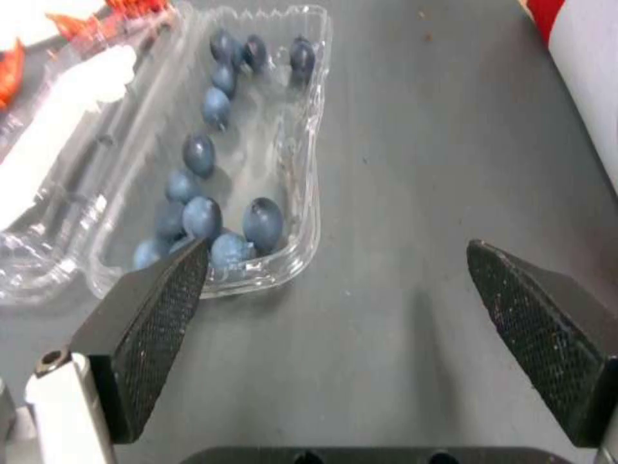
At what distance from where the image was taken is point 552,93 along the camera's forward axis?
22.7 centimetres

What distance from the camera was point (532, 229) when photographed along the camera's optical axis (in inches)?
6.52

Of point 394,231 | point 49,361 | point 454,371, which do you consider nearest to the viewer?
point 49,361

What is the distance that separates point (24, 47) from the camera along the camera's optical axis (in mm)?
290

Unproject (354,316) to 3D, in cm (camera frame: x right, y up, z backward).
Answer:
(2.1, -2.9, -14.6)

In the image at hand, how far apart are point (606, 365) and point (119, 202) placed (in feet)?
0.753

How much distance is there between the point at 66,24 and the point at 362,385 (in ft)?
1.187

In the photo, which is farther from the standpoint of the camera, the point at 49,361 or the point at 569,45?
the point at 569,45

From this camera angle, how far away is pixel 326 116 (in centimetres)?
22.7

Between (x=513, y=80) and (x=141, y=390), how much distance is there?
0.282 meters

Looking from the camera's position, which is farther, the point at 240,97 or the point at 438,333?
the point at 240,97

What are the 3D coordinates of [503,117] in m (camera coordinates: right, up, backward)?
(0.136, 0.061, -0.214)

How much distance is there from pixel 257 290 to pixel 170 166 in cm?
10.5

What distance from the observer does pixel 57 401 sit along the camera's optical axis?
0.206ft

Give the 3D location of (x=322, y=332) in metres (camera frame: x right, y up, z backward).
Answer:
(0.006, -0.034, -0.143)

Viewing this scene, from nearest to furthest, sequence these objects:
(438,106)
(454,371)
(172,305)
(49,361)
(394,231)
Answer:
(49,361) < (172,305) < (454,371) < (394,231) < (438,106)

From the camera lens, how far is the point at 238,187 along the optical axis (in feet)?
0.644

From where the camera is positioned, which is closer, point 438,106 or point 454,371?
point 454,371

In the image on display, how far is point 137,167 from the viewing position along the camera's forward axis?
0.214 metres

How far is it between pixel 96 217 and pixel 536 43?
0.357 metres

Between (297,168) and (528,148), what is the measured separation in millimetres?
150

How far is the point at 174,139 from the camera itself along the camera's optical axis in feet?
0.747

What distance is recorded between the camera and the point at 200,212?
157 millimetres
